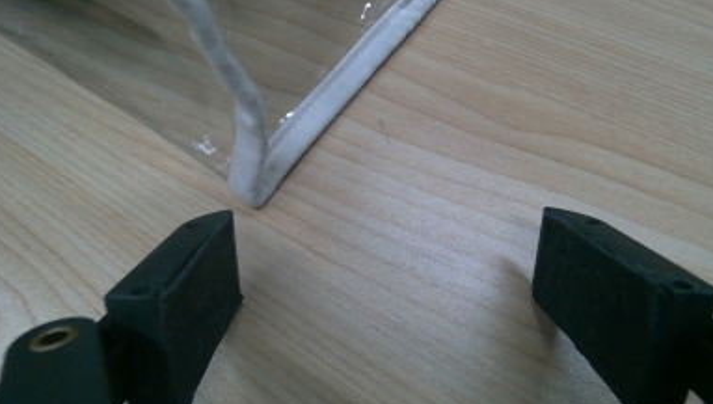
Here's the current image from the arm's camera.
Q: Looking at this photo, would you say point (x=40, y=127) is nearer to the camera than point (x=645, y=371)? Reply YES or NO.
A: NO
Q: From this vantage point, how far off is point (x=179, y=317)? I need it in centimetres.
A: 6.1
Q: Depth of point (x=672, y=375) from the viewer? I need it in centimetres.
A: 6.2
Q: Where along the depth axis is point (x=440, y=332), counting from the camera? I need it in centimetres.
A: 9.9
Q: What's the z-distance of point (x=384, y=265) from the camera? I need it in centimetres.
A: 10.7
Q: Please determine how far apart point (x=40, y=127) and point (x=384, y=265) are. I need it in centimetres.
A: 11.8
